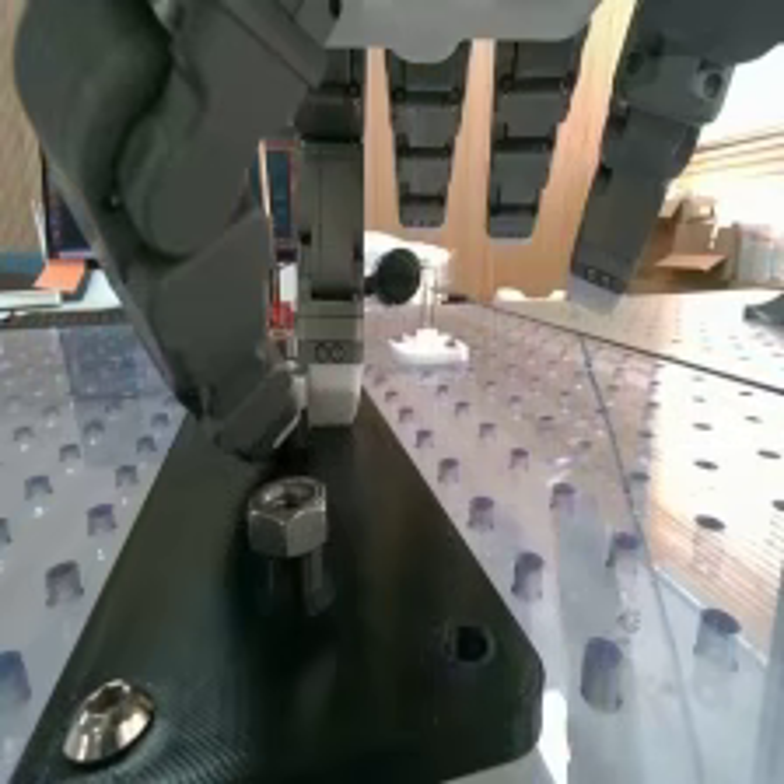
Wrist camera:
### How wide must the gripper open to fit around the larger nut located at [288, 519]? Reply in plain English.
I'd say 12 mm.

